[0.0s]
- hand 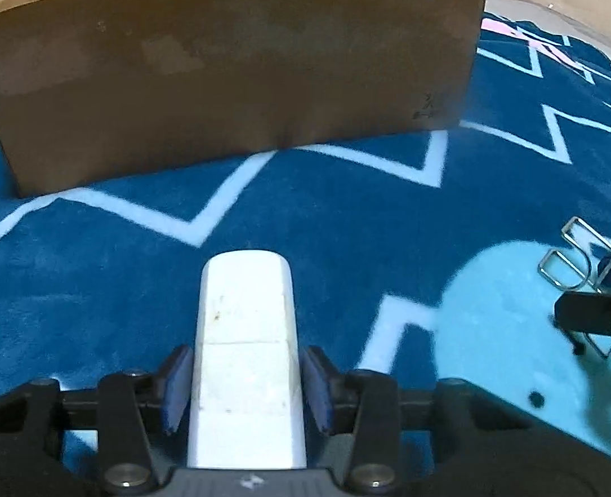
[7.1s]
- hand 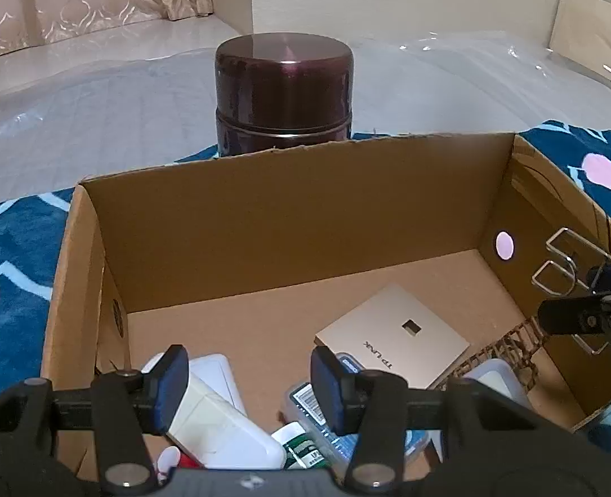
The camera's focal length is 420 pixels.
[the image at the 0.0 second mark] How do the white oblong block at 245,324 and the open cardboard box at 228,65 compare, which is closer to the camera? white oblong block
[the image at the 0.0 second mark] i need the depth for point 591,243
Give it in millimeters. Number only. 223
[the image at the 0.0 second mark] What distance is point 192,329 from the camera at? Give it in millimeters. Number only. 167
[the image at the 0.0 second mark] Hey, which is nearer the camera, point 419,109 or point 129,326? point 129,326
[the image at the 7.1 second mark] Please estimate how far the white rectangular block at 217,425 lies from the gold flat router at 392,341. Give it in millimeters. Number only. 144
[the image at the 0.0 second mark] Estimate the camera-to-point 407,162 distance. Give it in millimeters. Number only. 272
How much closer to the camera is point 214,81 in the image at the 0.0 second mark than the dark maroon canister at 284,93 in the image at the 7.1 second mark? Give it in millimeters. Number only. 57
